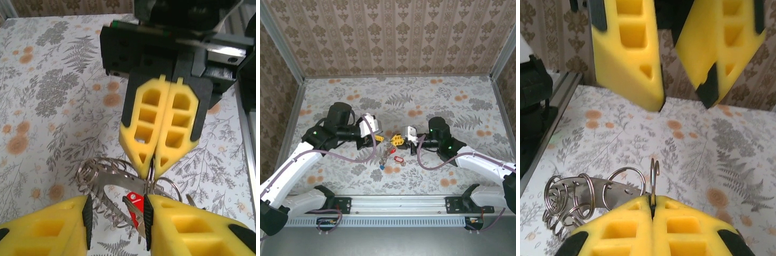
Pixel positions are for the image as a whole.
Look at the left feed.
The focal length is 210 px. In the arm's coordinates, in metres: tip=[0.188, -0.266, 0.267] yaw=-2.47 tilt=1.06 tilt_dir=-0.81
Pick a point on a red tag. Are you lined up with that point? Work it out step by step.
Red tag: pixel (136, 204)
Spot straight below the gripper: (144, 249)
Offset right in the picture ≈ 0.005 m (as if seen from straight overhead; perspective puts the point's pixel left of the landing spot)
Offset up in the picture ≈ 0.014 m
Picture right, in the arm's axes = (cos(yaw), sin(yaw)) = (cos(-2.47), sin(-2.47)) = (-0.783, -0.622)
Picture up, in the arm's axes = (-sin(yaw), cos(yaw)) = (0.622, -0.783)
Move = offset right × picture right + offset up × picture up = 0.005 × (-0.783, -0.622) + 0.014 × (0.622, -0.783) = (0.005, -0.014) m
Goal = tip + move = (0.188, -0.266) + (0.005, -0.014) = (0.193, -0.280) m
Length of the move = √(0.005² + (-0.014)²) = 0.015 m
Lined up (within 0.02 m)? 0.015 < 0.02, so yes
